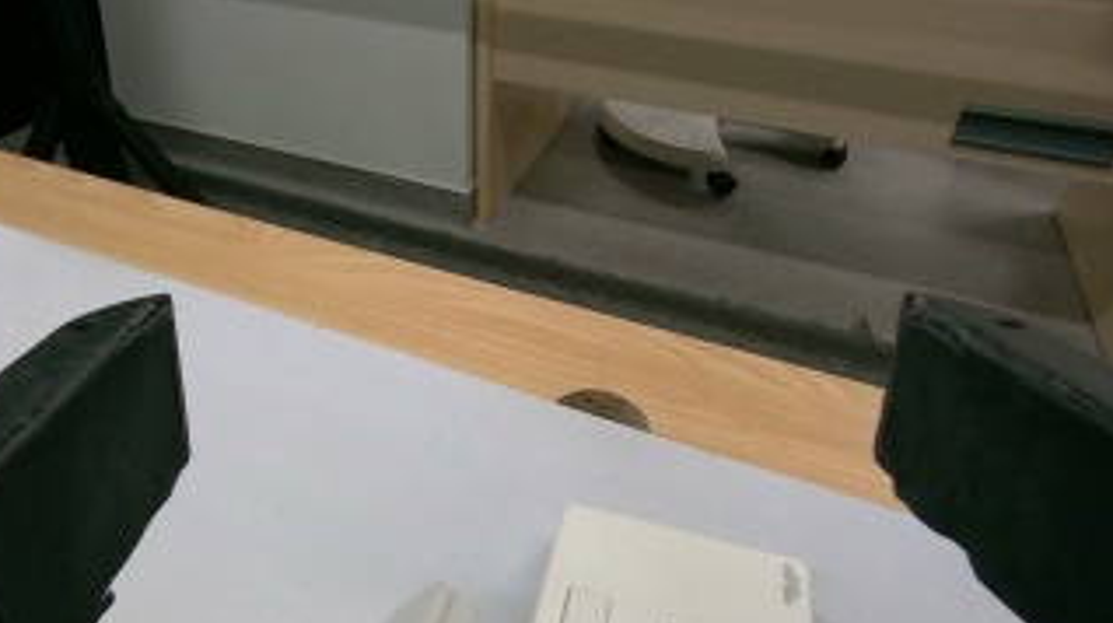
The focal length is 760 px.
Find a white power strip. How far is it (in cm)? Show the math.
Position in the image: (673, 610)
Opposite edges: (540, 598), (810, 598)
Size in the image = 810 − 540 = 270 px
True size ≈ 8.8 cm
Distance from the camera = focal length × true size ÷ size in the image = 760 × 8.8 ÷ 270 = 24.8 cm
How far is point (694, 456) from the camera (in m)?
0.325
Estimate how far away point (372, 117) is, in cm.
157.7
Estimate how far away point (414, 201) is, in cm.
165.5
